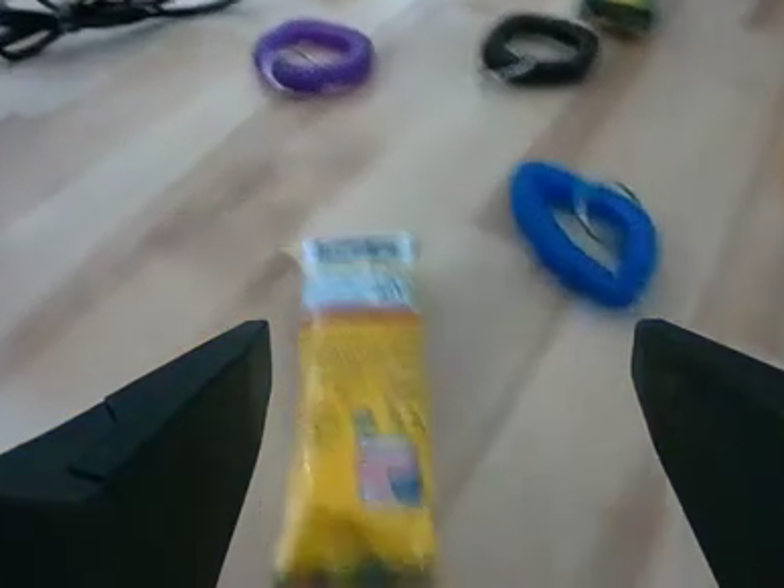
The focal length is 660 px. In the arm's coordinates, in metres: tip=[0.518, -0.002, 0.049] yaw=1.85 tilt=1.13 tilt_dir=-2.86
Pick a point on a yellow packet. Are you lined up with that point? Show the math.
Yellow packet: pixel (357, 540)
Going straight down, the gripper lands at: (440, 499)
Gap right in the image ≈ -0.018 m
Gap up in the image ≈ -0.016 m
Image right, in the arm's axes = (cos(yaw), sin(yaw)) = (cos(1.85), sin(1.85)) = (-0.276, 0.961)
Image up, in the arm's axes = (-sin(yaw), cos(yaw)) = (-0.961, -0.276)
Move = gap right × image right + gap up × image up = -0.018 × (-0.276, 0.961) + (-0.016) × (-0.961, -0.276) = (0.020, -0.013) m
Target = tip + move = (0.518, -0.002) + (0.020, -0.013) = (0.538, -0.015) m
Length of the move = √(0.020² + (-0.013)²) = 0.024 m
Lined up (within 0.02 m)? 0.024 ≥ 0.02, so no
